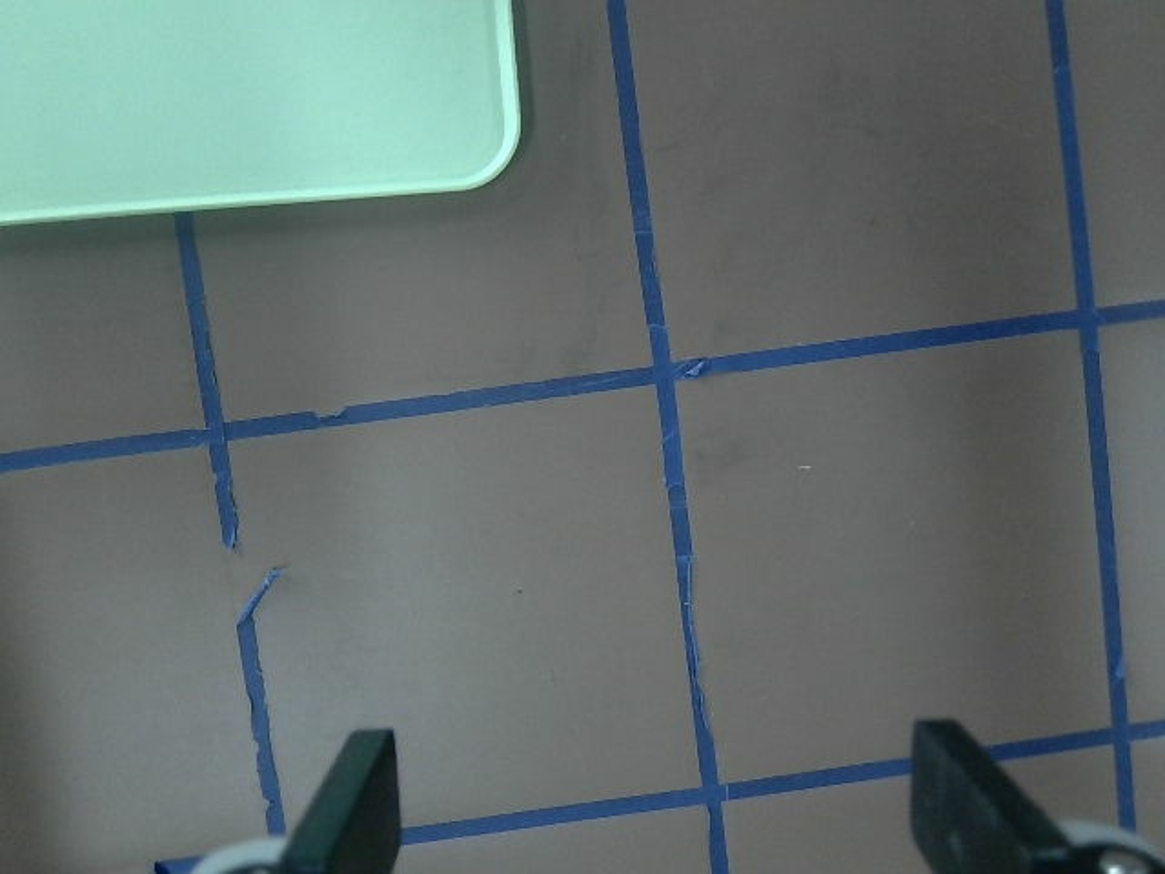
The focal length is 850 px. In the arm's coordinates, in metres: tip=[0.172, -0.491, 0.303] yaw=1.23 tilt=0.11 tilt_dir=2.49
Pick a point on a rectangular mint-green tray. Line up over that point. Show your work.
Rectangular mint-green tray: pixel (239, 93)
Spot straight below the gripper: (595, 545)
Offset right in the image ~ -0.181 m
Offset up in the image ~ 0.245 m
Image right, in the arm's axes = (cos(yaw), sin(yaw)) = (cos(1.23), sin(1.23)) = (0.334, 0.942)
Image up, in the arm's axes = (-sin(yaw), cos(yaw)) = (-0.942, 0.334)
Move = offset right * image right + offset up * image up = -0.181 * (0.334, 0.942) + 0.245 * (-0.942, 0.334) = (-0.291, -0.089) m
New position = tip + move = (0.172, -0.491) + (-0.291, -0.089) = (-0.119, -0.580) m
Distance to move = sqrt((-0.291)**2 + (-0.089)**2) = 0.304 m
Already lined up (within 0.02 m)? 0.304 >= 0.02, so no
